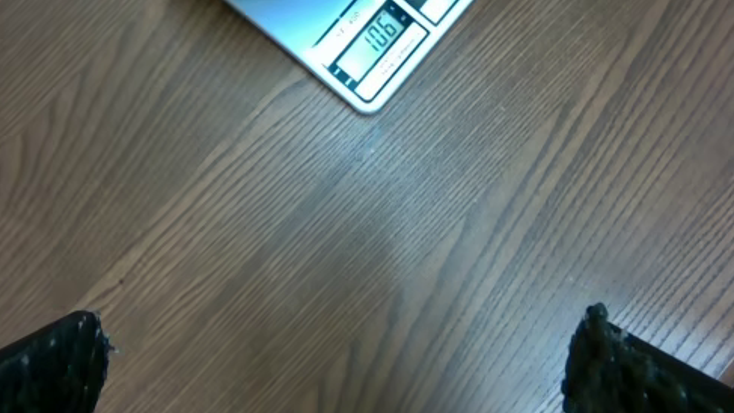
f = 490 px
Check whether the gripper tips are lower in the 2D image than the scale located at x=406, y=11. Yes.
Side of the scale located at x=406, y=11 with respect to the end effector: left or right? Right.
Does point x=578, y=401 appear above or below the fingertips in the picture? Below.
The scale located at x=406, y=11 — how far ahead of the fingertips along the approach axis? 11.2 in.
